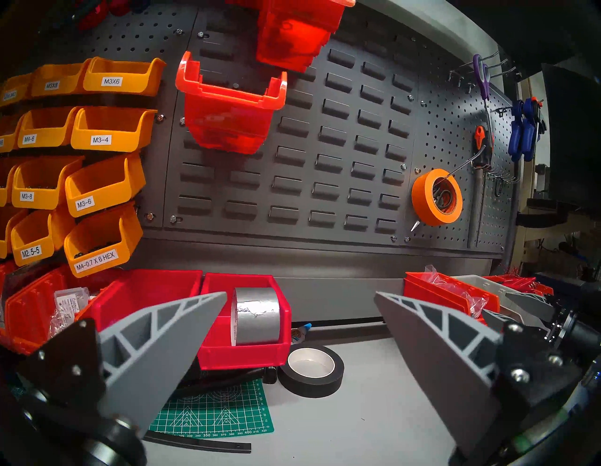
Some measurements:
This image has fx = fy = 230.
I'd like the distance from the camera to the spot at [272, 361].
10.0 inches
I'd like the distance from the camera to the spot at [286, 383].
13.1 inches
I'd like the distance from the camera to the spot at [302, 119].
15.1 inches
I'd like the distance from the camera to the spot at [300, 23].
9.3 inches
